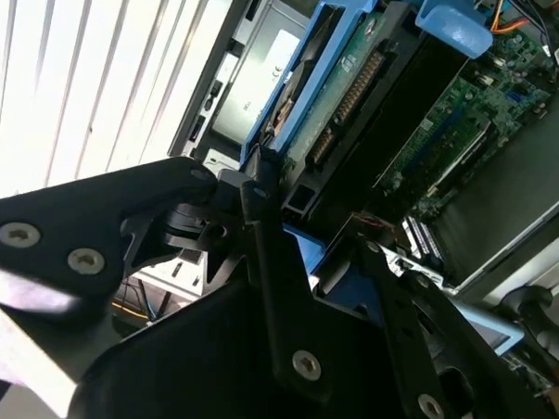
<question>i need the depth for the spot at pixel [384, 187]
In cm, please. Number only.</question>
<answer>50.5</answer>
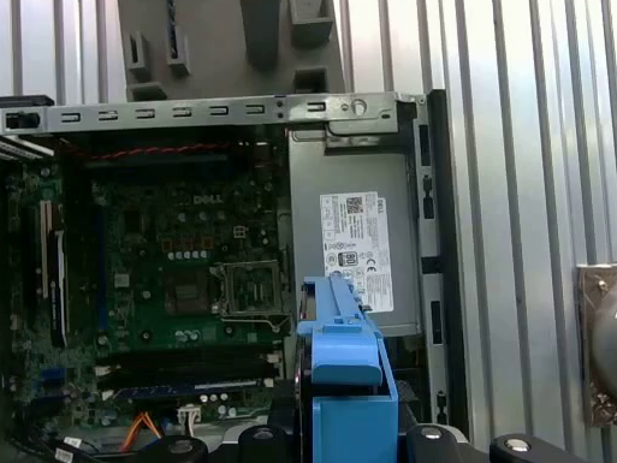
<question>i need the depth for the spot at pixel [589, 322]
In cm, please. Number only.</question>
<answer>47.6</answer>
